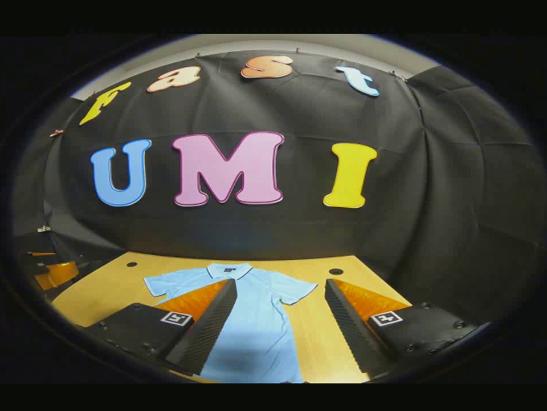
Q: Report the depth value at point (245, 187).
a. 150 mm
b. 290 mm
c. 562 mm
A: c
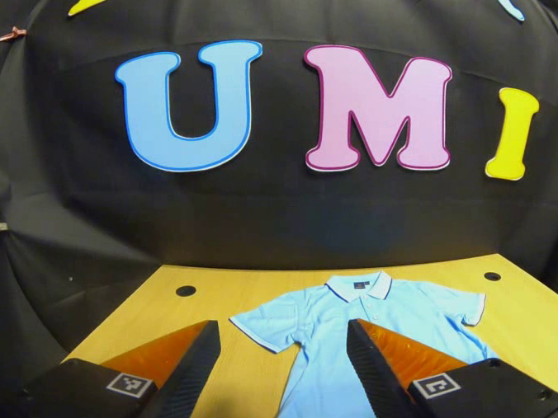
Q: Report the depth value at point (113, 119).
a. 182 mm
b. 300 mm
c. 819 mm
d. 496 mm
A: d
